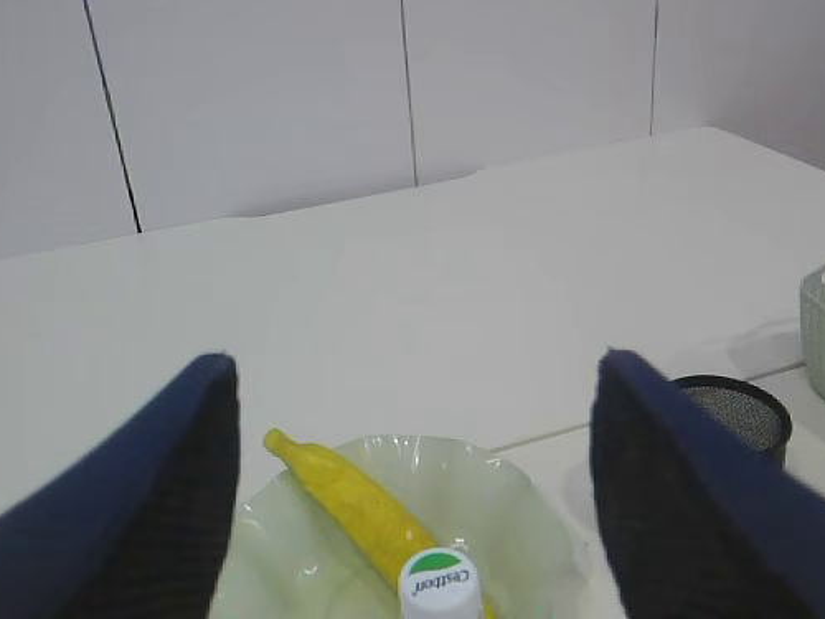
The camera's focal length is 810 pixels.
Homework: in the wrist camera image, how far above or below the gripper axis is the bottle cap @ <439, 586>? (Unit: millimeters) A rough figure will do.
183 millimetres down.
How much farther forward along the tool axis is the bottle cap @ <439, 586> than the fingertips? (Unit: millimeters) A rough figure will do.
141 millimetres.
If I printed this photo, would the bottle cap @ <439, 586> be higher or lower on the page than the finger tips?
Lower.
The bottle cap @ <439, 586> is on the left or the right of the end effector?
Right.
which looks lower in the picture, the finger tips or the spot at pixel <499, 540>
The spot at pixel <499, 540>.
